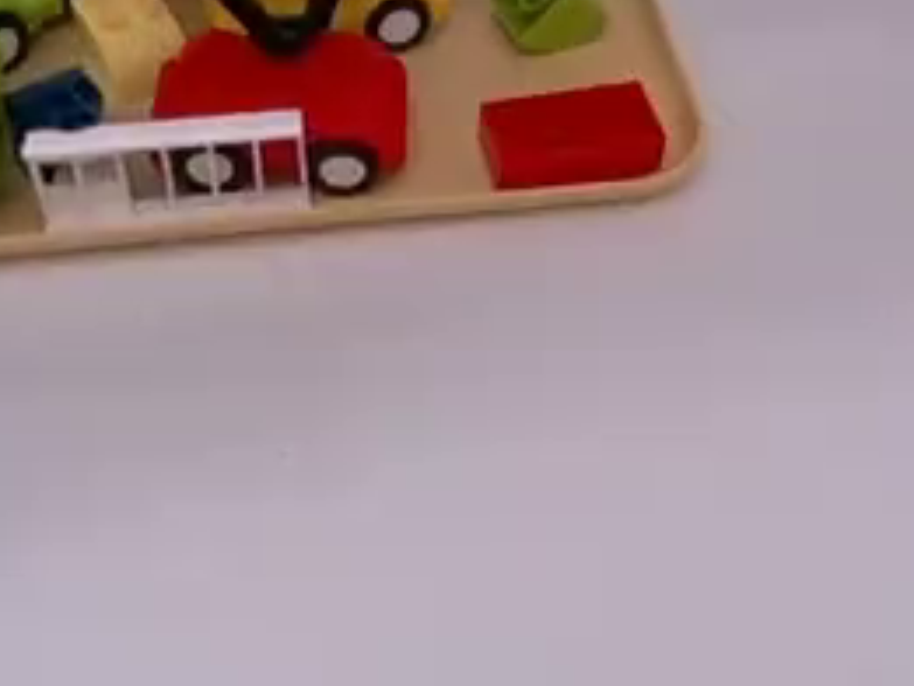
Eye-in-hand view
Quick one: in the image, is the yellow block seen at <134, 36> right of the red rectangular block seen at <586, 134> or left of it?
left

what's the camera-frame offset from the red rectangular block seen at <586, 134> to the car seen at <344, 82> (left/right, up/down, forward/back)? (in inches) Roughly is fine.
left 4 in; up 1 in; forward 0 in

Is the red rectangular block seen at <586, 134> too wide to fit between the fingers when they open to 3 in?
no

